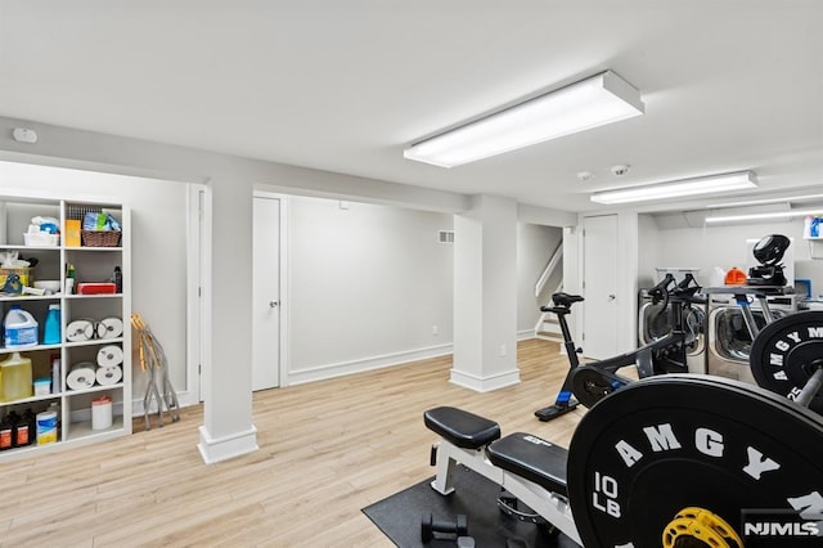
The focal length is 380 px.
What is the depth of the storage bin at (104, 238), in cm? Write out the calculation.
Edges: (81, 238), (121, 239)
Real size ≈ 32.4 cm
Apparent size = √((121 - 81)² + (239 - 238)²) = 40 px
Depth = focal length × real size / apparent size = 380 × 32.4 / 40 = 307.8 cm
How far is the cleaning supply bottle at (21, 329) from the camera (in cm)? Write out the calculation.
Edges: (18, 306), (18, 347)
Real size ≈ 29.8 cm
Apparent size = 347 - 306 = 41 px
Depth = focal length × real size / apparent size = 380 × 29.8 / 41 = 276.2 cm
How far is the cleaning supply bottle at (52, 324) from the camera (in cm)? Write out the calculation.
Edges: (52, 303), (51, 345)
Real size ≈ 31.3 cm
Apparent size = √((52 - 51)² + (345 - 303)²) = 42 px
Depth = focal length × real size / apparent size = 380 × 31.3 / 42 = 283.2 cm
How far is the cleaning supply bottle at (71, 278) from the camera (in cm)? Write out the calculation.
Edges: (70, 263), (70, 294)
Real size ≈ 24.9 cm
Apparent size = 294 - 263 = 31 px
Depth = focal length × real size / apparent size = 380 × 24.9 / 31 = 305.2 cm
